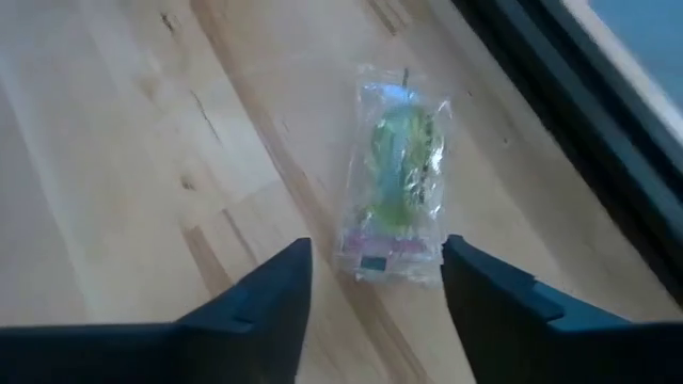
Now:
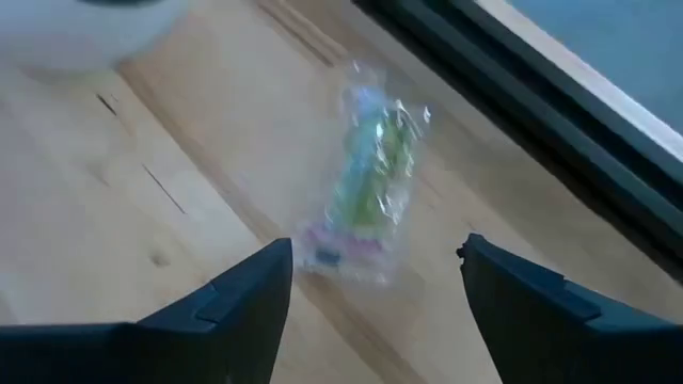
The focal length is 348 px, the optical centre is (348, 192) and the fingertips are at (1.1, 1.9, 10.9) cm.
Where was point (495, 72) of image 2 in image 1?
[561, 73]
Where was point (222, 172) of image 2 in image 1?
[267, 115]
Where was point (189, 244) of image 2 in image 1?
[218, 174]
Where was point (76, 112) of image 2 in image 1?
[137, 25]
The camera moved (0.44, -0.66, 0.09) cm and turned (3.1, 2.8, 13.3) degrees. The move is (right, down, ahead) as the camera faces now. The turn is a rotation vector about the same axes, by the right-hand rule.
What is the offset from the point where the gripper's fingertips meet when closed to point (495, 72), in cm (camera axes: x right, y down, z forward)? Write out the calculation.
Same point in image 1: (561, 73)
Lens distortion: small
Corrected for the turn = (561, 73) rotated by (-3.1, -2.8, -13.3) degrees = (505, 55)
Shift in y = 55 − 72 = -17 px
Pixels from centre = 55 − 192 = -137 px
Depth = (focal length × move down − pixels from centre × move ahead) ÷ shift = (348 × (-0.66) − (-137) × 0.09) ÷ (-17) = (-229.68 − (-12.33)) ÷ (-17) = -217.35 ÷ (-17) = 12.8 cm
Right of the camera = (x − centre x) × depth ÷ focal length = (495 − 348) × 12.8 ÷ 348 = 5.4 cm
Down from the camera = (y − centre y) × depth ÷ focal length = (72 − 192) × 12.8 ÷ 348 = -4.4 cm
From the fingertips = (right, down, depth) − fingertips = (5.4, -4.4, 12.8) − (1.1, 1.9, 10.9) = (4.3, -6.3, 1.9) cm
If I closed now, would that point be between the fingertips? no
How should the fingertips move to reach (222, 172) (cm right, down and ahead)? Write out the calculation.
Same point in image 1: (267, 115)
Lens distortion: small
Corrected for the turn = (267, 115) rotated by (-3.1, -2.8, -13.3) degrees = (236, 156)
Shift in y = 156 − 172 = -16 px
Pixels from centre = 156 − 192 = -36 px
Depth = (focal length × move down − pixels from centre × move ahead) ÷ shift = (348 × (-0.66) − (-36) × 0.09) ÷ (-16) = (-229.68 − (-3.24)) ÷ (-16) = -226.44 ÷ (-16) = 14.2 cm
Right of the camera = (x − centre x) × depth ÷ focal length = (222 − 348) × 14.2 ÷ 348 = -5.1 cm
Down from the camera = (y − centre y) × depth ÷ focal length = (172 − 192) × 14.2 ÷ 348 = -0.8 cm
From the fingertips = (right, down, depth) − fingertips = (-5.1, -0.8, 14.2) − (1.1, 1.9, 10.9) = (-6.2, -2.7, 3.3) cm
If I closed now, would that point be between the fingertips? no
